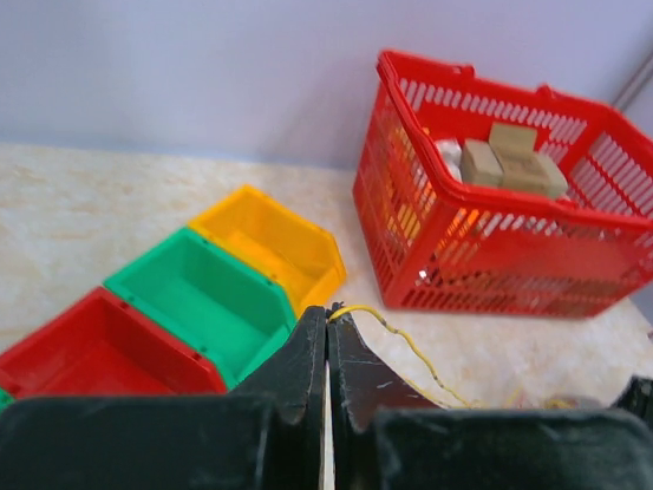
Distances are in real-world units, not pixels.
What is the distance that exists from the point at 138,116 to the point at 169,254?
0.976 feet

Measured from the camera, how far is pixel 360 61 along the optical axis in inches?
28.82

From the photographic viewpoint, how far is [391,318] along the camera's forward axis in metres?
0.631

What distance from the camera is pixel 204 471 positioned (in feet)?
0.100

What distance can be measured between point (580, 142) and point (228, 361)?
2.299ft

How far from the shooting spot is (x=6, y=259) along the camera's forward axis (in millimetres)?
528

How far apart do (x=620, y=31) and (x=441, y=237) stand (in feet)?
2.014

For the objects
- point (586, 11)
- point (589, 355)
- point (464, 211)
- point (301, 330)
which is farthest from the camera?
point (586, 11)

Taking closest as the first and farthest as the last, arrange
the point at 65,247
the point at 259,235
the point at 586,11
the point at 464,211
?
the point at 464,211, the point at 65,247, the point at 259,235, the point at 586,11

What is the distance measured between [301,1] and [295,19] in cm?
2.5

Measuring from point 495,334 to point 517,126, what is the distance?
0.347m

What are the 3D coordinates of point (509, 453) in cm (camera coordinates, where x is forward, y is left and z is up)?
(3.1, -1.2, -1.4)

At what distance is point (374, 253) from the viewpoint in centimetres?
67.0

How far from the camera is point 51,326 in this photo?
40.4cm

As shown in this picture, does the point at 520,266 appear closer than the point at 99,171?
Yes

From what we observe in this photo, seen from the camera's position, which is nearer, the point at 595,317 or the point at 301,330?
the point at 301,330

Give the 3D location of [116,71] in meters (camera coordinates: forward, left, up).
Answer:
(0.647, 0.294, 0.243)

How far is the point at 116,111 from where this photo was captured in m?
0.686

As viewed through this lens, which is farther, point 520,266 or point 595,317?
point 595,317

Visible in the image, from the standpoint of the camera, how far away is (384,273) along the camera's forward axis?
63.7 cm

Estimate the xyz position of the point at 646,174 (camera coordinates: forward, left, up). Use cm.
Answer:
(70.3, -49.0, 10.9)

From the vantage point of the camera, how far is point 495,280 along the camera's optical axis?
60.6 cm

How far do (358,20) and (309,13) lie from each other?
0.075 meters
